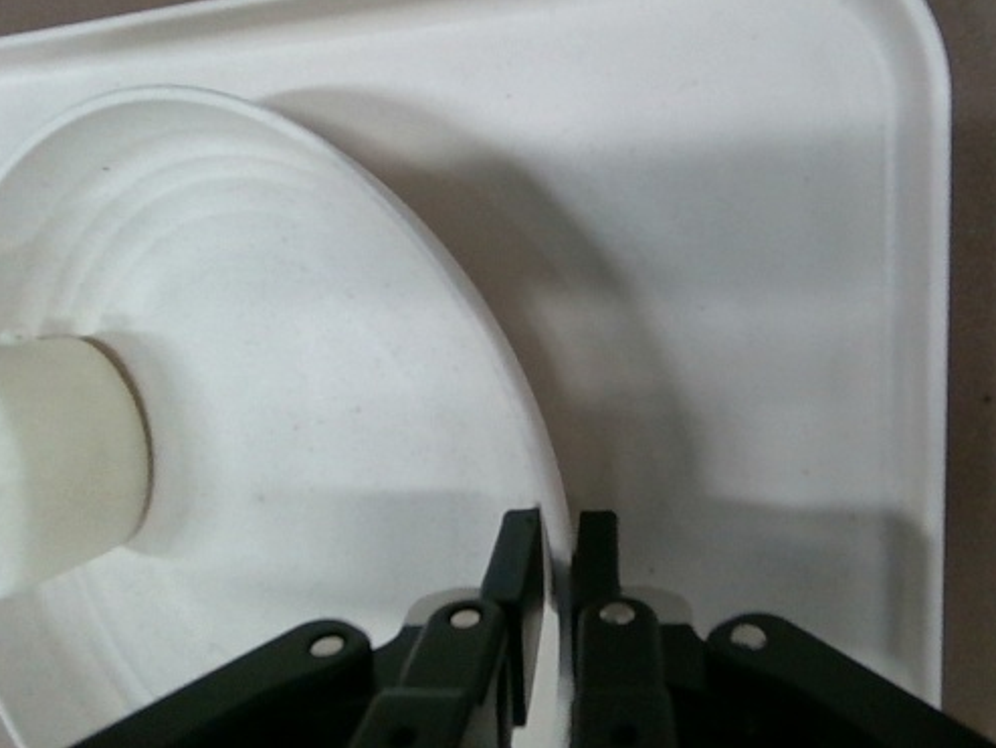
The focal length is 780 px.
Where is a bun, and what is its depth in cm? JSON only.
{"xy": [39, 470], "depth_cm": 18.9}
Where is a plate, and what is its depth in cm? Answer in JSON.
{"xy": [322, 389], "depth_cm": 19.0}
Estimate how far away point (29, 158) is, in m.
0.189
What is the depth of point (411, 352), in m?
0.178
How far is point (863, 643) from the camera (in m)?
0.146
